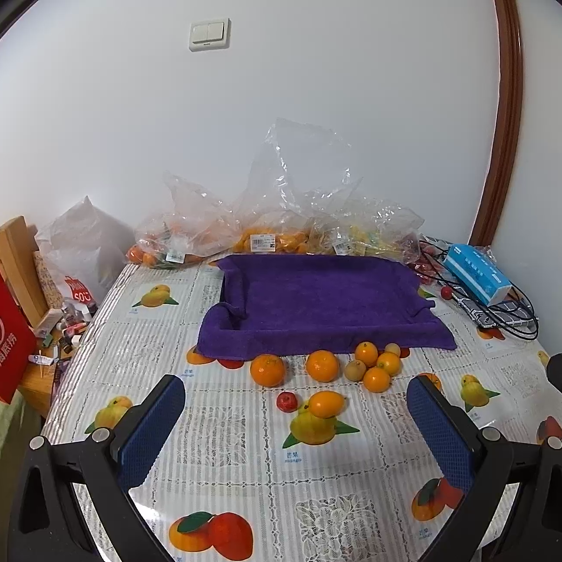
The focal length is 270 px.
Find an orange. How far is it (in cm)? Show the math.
Pixel: (321, 363)
Edges: (306, 360), (338, 371)
Size in the image = √((338 − 306)² + (371 − 360)²) = 34 px
Actual size ≈ 4.1 cm
Distance from the camera = focal length × actual size ÷ size in the image = 270 × 4.1 ÷ 34 = 32.6 cm
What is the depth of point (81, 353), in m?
0.308
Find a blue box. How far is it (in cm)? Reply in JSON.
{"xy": [473, 269], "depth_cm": 47.8}
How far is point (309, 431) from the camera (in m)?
0.268
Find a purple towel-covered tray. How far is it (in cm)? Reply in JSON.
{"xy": [283, 304], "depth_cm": 43.6}
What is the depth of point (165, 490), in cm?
19.4
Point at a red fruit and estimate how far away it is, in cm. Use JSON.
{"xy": [287, 402], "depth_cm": 28.6}
